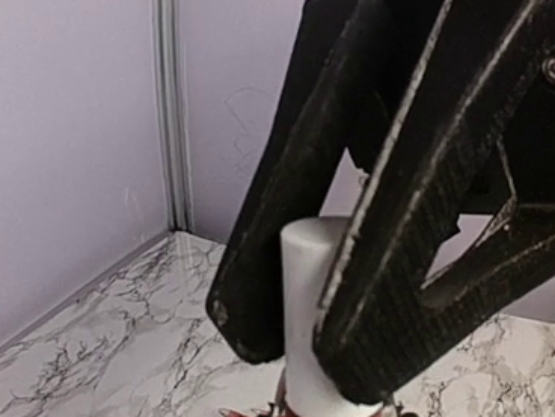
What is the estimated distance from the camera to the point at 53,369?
55.8 centimetres

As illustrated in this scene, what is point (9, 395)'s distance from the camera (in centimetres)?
51.3

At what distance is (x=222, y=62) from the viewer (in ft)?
2.466

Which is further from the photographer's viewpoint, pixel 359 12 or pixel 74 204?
pixel 74 204

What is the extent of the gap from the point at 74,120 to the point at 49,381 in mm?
346

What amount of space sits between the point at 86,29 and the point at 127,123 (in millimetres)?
165

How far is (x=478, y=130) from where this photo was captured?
0.224ft

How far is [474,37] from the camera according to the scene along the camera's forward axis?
0.071 meters

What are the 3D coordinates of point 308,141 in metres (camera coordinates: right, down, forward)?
(0.005, -0.012, 0.089)

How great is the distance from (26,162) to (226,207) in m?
0.354

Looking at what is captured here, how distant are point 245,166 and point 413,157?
747mm

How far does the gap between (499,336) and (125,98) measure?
627 millimetres

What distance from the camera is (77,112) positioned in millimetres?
665

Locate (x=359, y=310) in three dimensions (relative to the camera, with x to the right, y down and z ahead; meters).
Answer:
(0.010, 0.013, 0.062)

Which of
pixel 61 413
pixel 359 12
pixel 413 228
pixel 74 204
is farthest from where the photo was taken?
pixel 74 204

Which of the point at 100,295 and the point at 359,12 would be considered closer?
the point at 359,12

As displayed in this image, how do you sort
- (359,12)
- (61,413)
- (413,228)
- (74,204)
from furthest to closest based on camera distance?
(74,204), (61,413), (359,12), (413,228)

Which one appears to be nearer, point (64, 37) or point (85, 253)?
point (64, 37)

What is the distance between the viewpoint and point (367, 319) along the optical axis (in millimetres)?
63

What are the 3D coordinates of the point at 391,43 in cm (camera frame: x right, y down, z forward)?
(2.5, -3.7, 10.7)

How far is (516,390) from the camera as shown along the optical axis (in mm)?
501

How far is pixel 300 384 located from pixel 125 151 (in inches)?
29.32

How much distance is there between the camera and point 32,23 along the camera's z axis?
56.1cm
